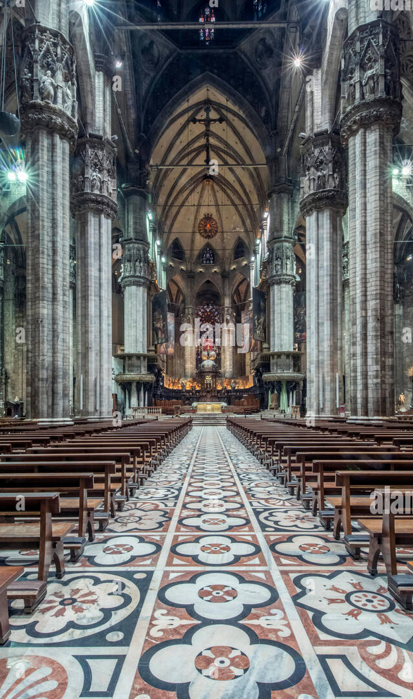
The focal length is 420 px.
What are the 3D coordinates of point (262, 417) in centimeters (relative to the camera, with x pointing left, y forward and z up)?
(-356, 2664, -432)

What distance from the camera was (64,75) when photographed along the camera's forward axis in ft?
43.7

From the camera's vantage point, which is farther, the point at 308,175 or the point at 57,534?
the point at 308,175

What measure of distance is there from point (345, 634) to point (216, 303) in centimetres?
5116

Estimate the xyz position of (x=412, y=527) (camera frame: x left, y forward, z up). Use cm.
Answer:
(-149, 300, -129)

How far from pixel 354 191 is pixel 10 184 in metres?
18.7

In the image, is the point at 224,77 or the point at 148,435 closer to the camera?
the point at 148,435

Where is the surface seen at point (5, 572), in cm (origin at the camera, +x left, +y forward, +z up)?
(115, 241, -128)

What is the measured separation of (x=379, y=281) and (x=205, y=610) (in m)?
11.4

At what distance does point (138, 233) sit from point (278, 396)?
1459 centimetres

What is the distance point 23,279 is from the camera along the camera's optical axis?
1177 inches

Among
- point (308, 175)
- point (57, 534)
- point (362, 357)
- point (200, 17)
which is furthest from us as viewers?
point (200, 17)

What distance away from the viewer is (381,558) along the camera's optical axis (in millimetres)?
3507

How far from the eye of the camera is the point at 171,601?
2.85 meters

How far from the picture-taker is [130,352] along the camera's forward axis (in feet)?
92.7

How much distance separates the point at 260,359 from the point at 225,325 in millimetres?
19868

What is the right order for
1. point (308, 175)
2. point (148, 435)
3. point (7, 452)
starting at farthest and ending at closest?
point (308, 175) > point (148, 435) > point (7, 452)

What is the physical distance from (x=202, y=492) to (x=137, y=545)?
247 cm

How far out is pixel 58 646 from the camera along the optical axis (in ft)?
7.62

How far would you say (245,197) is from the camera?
42540 millimetres

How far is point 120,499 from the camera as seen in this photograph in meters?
5.65

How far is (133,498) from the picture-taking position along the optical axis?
6091 mm

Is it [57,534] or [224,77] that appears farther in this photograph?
[224,77]
